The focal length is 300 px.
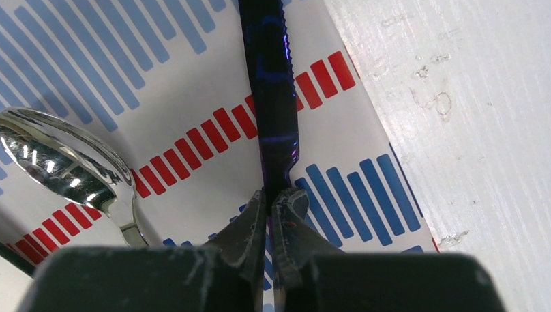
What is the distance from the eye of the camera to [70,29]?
125 mm

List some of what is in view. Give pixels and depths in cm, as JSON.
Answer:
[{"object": "dark blue knife", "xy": [271, 82], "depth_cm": 13.0}, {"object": "spoon", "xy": [56, 160], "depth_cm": 12.1}]

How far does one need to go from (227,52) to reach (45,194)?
122 millimetres

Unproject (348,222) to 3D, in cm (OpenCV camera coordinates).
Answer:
(3.9, 3.5, 15.6)

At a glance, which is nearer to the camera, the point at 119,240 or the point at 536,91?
the point at 536,91

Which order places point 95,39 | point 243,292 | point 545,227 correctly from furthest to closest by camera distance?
point 545,227, point 95,39, point 243,292

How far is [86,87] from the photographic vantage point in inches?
5.26

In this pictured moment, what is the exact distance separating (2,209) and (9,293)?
0.052 meters

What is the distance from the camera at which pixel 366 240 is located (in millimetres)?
160

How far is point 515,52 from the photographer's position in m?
0.129

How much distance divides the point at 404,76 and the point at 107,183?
0.471 feet

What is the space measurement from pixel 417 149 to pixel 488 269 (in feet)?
0.296

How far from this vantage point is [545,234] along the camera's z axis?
16.0cm

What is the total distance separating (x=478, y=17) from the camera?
124mm

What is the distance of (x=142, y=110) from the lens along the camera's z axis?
0.450 ft

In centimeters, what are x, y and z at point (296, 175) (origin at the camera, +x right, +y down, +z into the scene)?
(1.1, 1.0, 14.8)

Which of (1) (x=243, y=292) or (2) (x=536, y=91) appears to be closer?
(1) (x=243, y=292)

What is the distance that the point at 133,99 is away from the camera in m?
0.135
